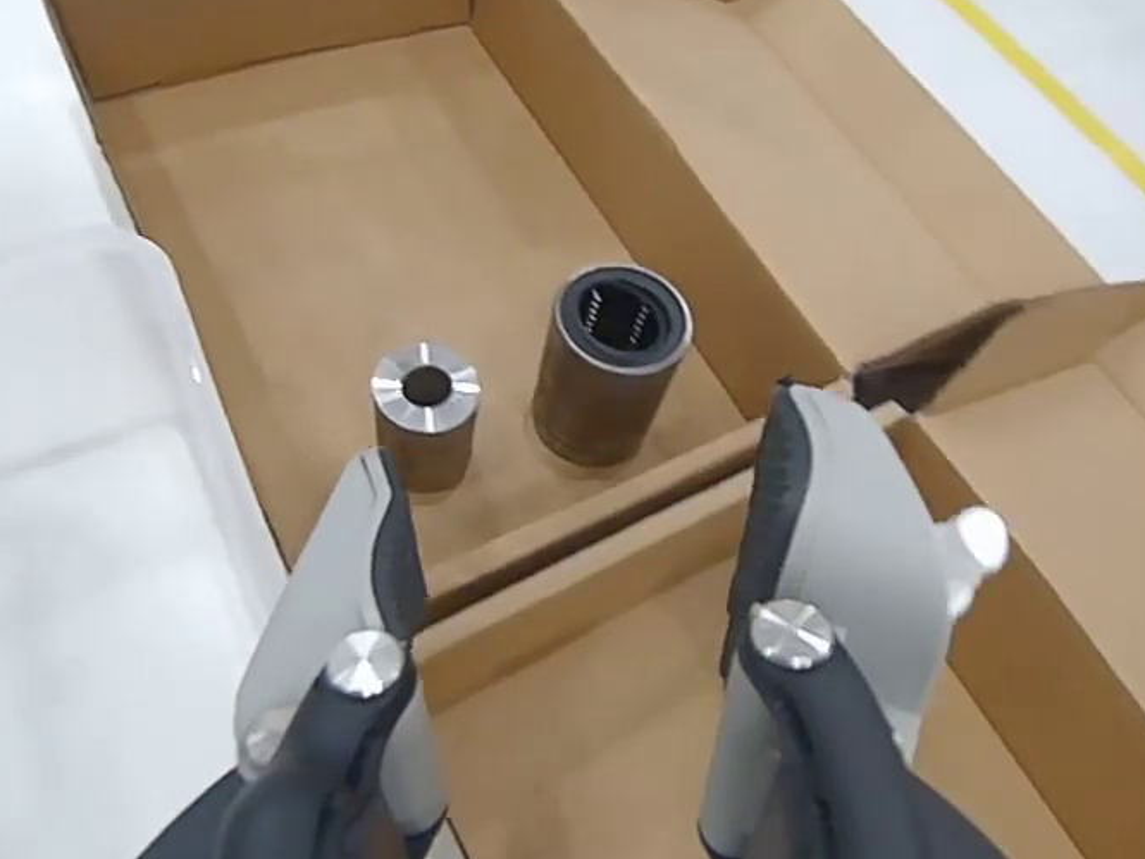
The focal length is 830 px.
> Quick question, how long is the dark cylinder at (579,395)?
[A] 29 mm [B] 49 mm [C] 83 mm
C
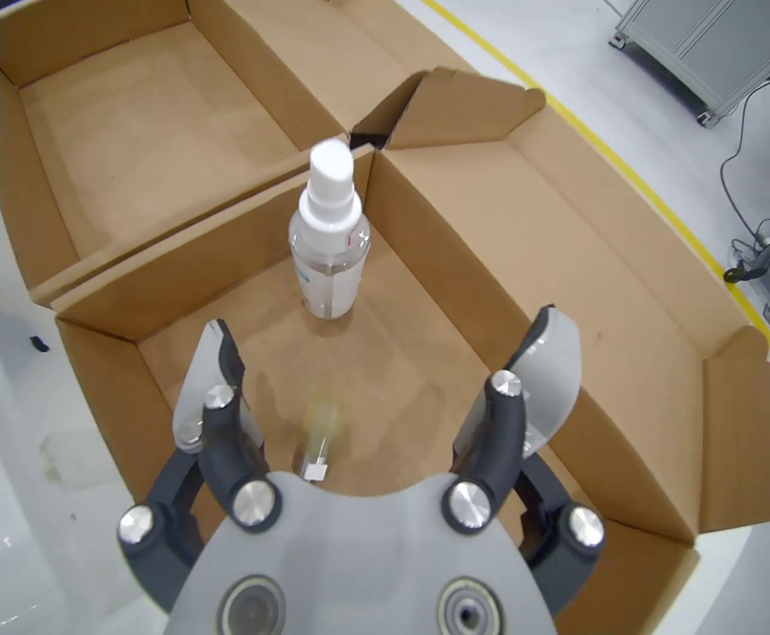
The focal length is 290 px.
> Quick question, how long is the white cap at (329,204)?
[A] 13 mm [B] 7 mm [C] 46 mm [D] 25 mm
C
